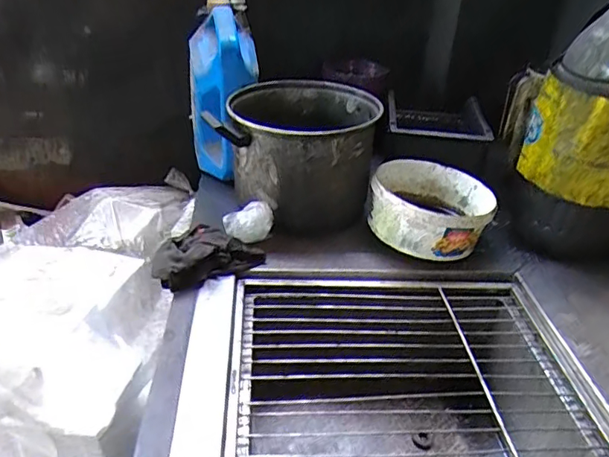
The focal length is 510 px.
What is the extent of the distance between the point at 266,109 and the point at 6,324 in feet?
1.83

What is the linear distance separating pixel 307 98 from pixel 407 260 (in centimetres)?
36.5

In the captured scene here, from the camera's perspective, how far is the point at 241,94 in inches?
35.60

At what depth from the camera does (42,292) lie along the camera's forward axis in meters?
0.90

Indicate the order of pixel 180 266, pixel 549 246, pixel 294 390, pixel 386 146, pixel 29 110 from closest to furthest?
pixel 294 390 < pixel 180 266 < pixel 549 246 < pixel 386 146 < pixel 29 110

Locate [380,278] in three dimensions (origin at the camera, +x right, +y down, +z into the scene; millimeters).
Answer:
(117, 77, 779)

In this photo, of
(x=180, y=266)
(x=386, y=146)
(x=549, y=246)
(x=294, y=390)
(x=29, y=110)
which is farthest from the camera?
(x=29, y=110)

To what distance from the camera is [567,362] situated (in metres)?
0.66

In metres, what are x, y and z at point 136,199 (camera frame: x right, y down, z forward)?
(-0.400, -0.068, 1.209)

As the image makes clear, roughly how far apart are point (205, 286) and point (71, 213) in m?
0.62

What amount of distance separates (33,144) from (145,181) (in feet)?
1.01

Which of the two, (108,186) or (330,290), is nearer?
(330,290)

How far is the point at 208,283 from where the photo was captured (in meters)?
0.72

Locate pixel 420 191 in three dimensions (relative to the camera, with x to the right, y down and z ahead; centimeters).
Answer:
(21.2, -6.7, 92.8)

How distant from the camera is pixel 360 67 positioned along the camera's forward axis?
1148mm

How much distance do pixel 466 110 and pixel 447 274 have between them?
0.52m

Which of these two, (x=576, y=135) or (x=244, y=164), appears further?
(x=244, y=164)

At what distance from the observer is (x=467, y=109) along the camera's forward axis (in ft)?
3.74

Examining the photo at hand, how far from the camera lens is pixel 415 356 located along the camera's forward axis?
65.8 centimetres

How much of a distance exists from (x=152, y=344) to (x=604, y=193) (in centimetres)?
77.4

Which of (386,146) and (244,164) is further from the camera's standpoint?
(386,146)

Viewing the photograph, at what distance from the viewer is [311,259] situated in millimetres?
803

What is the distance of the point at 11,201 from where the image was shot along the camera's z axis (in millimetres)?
1349
